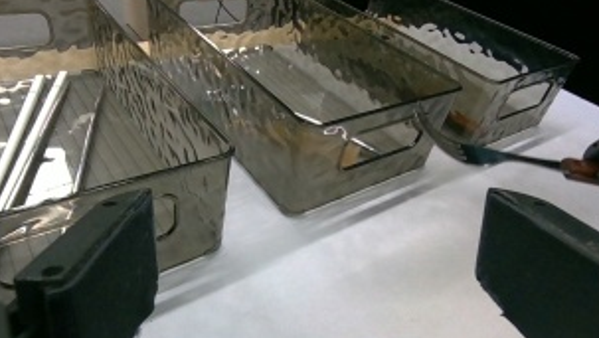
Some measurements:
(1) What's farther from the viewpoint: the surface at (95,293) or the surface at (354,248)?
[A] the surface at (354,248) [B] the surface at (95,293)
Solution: A
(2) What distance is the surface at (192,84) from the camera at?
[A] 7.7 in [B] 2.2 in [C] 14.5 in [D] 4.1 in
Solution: C
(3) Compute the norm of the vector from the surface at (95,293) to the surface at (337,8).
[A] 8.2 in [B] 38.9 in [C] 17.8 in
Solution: C
